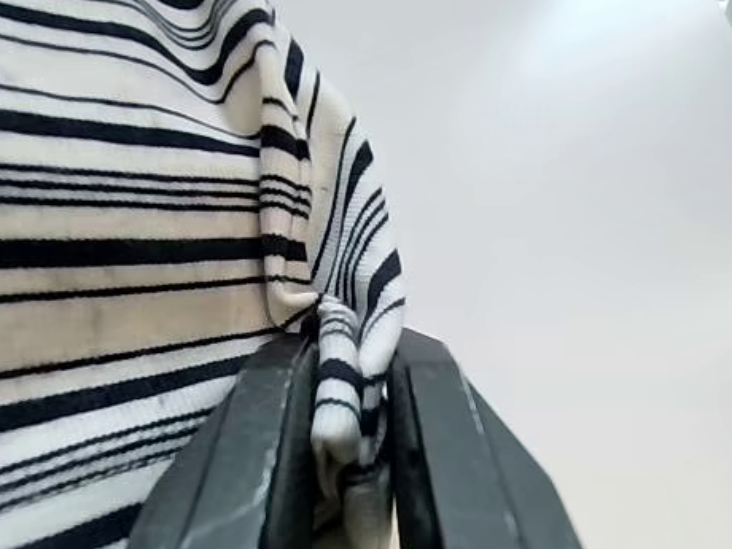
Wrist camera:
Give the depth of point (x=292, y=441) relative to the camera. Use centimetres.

Approximately 6.2 cm.

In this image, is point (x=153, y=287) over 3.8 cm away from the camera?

Yep.

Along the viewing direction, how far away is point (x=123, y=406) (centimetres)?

Approximately 7.8 cm.

